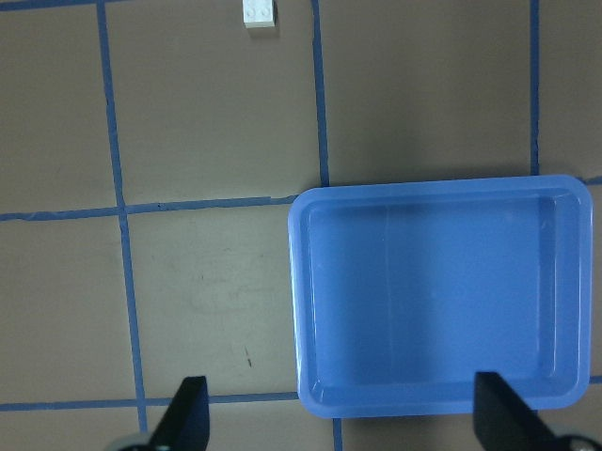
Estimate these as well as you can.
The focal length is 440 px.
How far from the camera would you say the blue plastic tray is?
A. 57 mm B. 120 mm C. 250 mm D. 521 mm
D.
